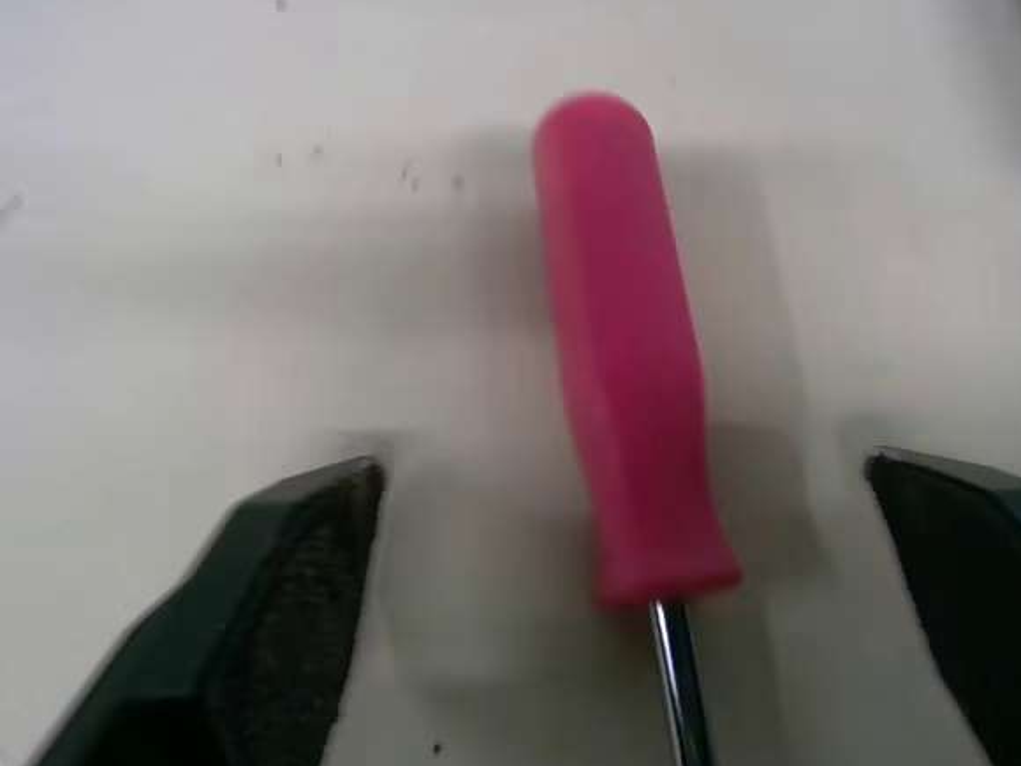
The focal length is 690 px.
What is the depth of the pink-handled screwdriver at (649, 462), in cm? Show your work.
Actual size: about 1.6 cm
Edges: (585, 473), (704, 453)
Size in pixels = sqrt((704 - 585)^2 + (473 - 453)^2) = 121 px
Distance = focal length * actual size / size in pixels = 690 * 1.6 / 121 = 9.1 cm
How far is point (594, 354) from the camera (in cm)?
9.5
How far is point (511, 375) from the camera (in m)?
0.113
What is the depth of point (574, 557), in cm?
10.3
